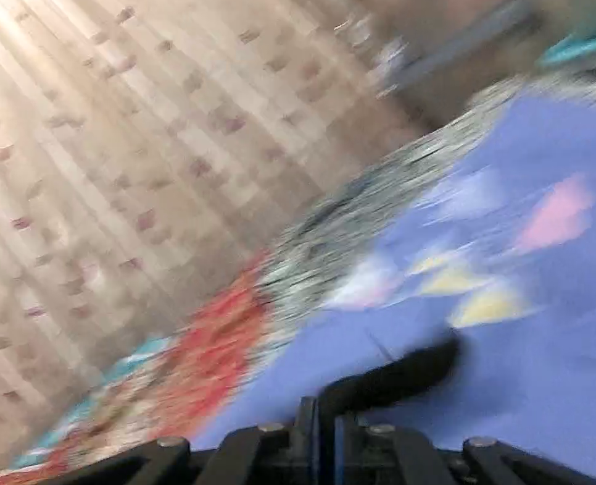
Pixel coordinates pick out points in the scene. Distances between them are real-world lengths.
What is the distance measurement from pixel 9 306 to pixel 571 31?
140.8 centimetres

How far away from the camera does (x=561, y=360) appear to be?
12.31 inches

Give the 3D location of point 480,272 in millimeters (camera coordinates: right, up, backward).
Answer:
(182, -27, -432)

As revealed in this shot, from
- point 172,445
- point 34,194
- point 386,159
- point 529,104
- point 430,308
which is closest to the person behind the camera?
point 172,445

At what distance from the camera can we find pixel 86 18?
3.508 ft

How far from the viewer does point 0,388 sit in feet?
3.717

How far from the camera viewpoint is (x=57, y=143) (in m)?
1.105

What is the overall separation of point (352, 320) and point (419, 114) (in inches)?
31.35

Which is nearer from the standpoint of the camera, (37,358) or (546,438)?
(546,438)

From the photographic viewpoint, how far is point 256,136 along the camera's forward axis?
47.09 inches

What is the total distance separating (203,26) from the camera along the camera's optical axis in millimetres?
1125

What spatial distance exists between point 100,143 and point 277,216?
1.726 ft

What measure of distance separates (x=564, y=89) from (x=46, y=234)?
1.217 metres

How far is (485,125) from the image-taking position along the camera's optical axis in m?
0.556

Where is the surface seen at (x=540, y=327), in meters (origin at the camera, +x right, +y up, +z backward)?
(0.213, -0.070, -0.356)

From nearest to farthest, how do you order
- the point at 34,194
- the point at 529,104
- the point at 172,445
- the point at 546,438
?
the point at 172,445 → the point at 546,438 → the point at 529,104 → the point at 34,194

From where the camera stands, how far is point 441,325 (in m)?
0.421

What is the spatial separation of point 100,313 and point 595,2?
1.269m

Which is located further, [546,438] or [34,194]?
[34,194]

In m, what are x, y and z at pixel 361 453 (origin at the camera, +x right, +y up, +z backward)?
(0.013, -0.045, -0.089)

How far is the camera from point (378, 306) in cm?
48.0

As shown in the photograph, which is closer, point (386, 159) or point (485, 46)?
point (485, 46)

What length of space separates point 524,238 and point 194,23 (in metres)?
1.050
